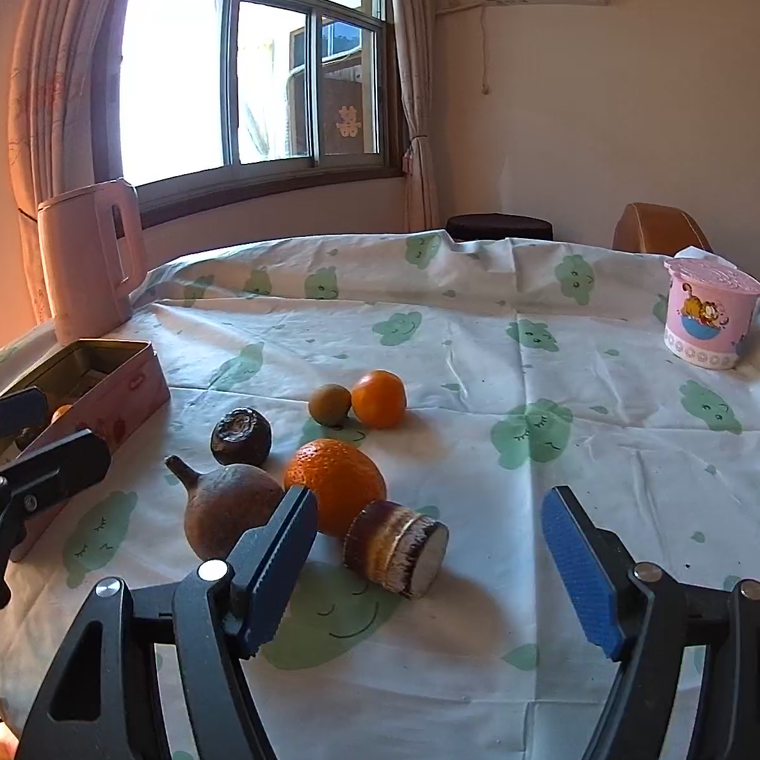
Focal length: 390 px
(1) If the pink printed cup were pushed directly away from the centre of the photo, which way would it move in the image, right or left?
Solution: Right
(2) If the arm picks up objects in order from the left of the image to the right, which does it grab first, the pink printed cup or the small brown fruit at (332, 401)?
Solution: The small brown fruit
